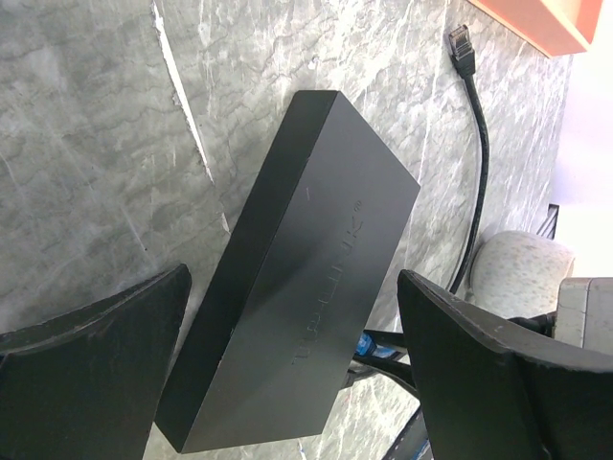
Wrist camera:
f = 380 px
What's the camera's distance to the point at (363, 106) in metres? Just the number.
0.212
Give me the depth of the point at (276, 385). Answer in metres. Just the number.
0.175
does the camera sit more than 1 m from the point at (518, 138)
Yes or no?
No.
Is the camera more than 0.05 m away from the point at (28, 81)? Yes or no?
Yes.
What depth does the camera see the point at (491, 180) at in metres? Just the number.
0.397
need distance the point at (491, 180) to the point at (194, 436)
Answer in metres. Just the number.
0.374
What depth does the camera see the point at (194, 436) at in metres? Just the number.
0.147
